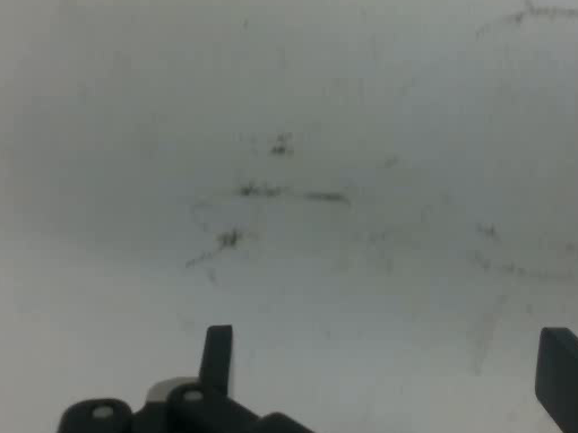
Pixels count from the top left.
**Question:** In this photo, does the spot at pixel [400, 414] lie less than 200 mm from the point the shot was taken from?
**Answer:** No

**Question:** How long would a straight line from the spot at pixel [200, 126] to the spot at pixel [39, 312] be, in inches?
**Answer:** 4.1

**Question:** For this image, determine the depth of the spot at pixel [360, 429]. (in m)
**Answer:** 0.282

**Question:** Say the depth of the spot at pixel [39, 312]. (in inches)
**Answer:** 11.4

